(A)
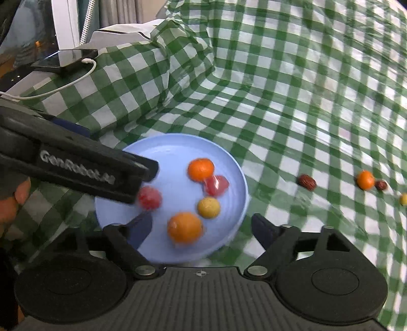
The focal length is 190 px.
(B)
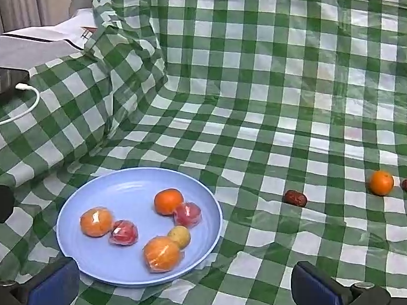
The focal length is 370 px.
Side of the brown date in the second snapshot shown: right.
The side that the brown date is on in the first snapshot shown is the right.
